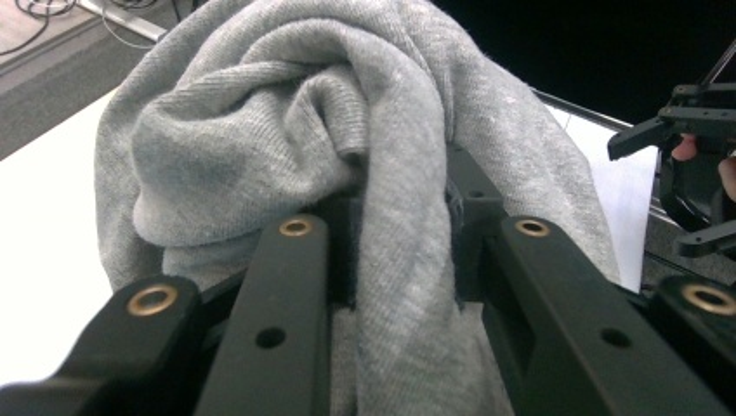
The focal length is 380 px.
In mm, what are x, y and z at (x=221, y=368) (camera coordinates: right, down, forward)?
(-19, 21, 49)

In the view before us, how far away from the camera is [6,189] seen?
33.1 cm

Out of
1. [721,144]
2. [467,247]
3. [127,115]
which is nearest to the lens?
[467,247]

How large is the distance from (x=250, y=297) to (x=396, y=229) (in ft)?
0.106

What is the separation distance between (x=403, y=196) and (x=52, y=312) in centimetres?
32.2

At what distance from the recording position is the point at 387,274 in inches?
3.03

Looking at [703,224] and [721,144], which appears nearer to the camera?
[721,144]

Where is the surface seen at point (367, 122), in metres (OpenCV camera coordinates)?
(0.000, -0.020, 0.089)

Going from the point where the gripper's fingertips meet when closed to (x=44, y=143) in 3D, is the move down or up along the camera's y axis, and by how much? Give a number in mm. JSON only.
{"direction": "up", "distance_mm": 59}

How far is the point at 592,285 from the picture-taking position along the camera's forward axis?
0.064 meters

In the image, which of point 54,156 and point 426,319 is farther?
point 54,156

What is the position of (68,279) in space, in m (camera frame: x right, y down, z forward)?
(-0.235, 0.056, 0.293)

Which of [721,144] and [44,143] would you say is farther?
[44,143]

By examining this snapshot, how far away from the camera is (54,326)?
27.2 centimetres

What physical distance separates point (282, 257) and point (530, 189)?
0.229 feet

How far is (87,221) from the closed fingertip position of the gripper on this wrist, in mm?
329

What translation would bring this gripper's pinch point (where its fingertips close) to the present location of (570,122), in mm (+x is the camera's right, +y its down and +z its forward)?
(242, -101, 351)

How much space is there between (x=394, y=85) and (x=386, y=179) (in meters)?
0.023

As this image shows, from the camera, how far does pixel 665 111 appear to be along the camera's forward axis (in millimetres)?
295

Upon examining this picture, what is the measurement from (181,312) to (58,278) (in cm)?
31.7

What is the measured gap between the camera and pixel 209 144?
0.286ft

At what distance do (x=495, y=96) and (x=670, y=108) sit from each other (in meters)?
0.281

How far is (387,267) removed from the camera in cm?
7.7

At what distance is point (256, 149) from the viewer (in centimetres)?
8.8

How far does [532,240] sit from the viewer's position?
0.075 metres

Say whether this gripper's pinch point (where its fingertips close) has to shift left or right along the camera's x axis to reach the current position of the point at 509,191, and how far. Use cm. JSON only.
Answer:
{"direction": "right", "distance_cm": 3.4}

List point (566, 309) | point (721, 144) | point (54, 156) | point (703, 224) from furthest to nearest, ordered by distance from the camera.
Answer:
1. point (703, 224)
2. point (54, 156)
3. point (721, 144)
4. point (566, 309)
